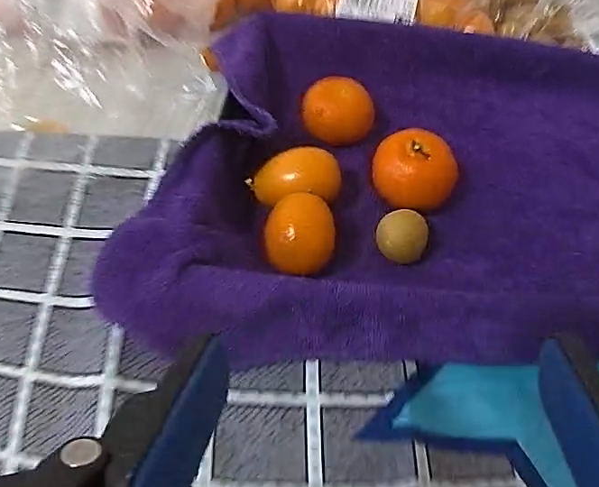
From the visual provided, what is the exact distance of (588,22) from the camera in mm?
347

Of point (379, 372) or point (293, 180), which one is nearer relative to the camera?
point (379, 372)

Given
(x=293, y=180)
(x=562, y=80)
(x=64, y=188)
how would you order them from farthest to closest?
(x=562, y=80) → (x=64, y=188) → (x=293, y=180)

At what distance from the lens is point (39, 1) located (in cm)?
31.1

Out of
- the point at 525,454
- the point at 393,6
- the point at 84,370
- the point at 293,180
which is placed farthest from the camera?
the point at 393,6

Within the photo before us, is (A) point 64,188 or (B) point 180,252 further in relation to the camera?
(A) point 64,188

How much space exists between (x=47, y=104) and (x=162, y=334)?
0.598 feet

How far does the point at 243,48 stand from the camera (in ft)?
1.025

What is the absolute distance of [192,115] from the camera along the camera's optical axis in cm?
29.9

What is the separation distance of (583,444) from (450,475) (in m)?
0.134

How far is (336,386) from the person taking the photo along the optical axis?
0.225m

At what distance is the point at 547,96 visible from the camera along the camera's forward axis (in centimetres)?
33.8

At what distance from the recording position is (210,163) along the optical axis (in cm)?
25.2

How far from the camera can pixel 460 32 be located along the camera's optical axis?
33.2 centimetres

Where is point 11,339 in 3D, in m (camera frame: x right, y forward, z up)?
(-0.135, 0.232, -0.046)

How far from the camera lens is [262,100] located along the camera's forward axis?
0.295 metres

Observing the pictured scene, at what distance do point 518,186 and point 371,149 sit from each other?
85mm

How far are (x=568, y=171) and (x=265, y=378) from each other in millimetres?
211

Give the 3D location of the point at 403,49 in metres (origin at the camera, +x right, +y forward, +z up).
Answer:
(0.065, 0.336, 0.125)

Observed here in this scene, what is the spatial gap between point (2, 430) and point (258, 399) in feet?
0.376

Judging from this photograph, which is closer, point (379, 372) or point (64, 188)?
point (379, 372)

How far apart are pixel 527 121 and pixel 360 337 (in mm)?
197

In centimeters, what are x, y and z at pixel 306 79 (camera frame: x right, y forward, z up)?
(0.3, 33.8, 10.2)
